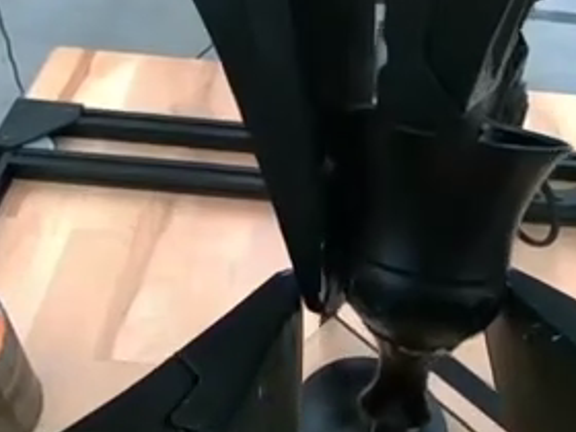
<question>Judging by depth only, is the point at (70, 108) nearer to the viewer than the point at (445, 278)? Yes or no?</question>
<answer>No.</answer>
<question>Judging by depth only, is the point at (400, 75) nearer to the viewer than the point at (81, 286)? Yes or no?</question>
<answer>Yes.</answer>
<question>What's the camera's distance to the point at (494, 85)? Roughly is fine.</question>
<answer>8 centimetres.</answer>
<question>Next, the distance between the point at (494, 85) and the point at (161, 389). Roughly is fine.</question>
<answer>5 centimetres.</answer>
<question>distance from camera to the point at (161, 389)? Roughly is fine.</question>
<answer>7 centimetres.</answer>
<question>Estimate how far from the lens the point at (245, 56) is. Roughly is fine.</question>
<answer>8 centimetres.</answer>
